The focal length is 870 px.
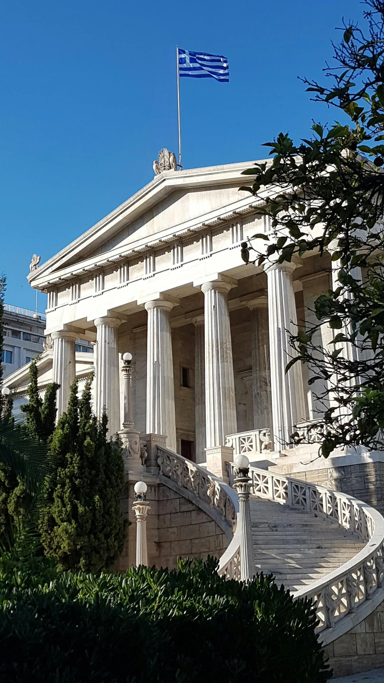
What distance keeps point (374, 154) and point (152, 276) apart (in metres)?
28.4

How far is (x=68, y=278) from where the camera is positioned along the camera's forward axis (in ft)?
129

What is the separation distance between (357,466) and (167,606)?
22.0 metres

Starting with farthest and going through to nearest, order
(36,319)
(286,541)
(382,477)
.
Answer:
1. (36,319)
2. (382,477)
3. (286,541)

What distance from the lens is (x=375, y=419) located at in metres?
7.32

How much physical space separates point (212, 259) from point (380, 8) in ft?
86.0

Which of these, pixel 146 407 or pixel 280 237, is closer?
pixel 280 237

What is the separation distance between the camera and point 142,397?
4003cm

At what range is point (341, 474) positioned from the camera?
89.4 feet

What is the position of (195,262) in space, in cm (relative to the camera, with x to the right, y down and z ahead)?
(12, -314, 3456)

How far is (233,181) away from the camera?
33.5 m

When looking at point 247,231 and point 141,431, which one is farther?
point 141,431

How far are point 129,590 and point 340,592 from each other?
499 inches

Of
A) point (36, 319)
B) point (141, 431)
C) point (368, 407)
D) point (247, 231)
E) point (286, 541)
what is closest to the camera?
point (368, 407)

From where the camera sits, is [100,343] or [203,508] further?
[100,343]

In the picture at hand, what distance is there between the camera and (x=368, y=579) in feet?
60.4

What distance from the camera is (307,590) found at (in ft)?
55.1

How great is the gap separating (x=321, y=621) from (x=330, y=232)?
34.5ft

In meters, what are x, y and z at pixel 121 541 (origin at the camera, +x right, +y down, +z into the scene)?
(-1.79, 5.07, 22.06)

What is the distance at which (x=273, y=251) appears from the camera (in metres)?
7.95

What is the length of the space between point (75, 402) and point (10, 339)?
5519 cm

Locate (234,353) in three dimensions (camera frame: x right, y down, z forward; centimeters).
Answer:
(195, 54, 3967)

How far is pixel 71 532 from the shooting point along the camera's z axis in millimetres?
20837
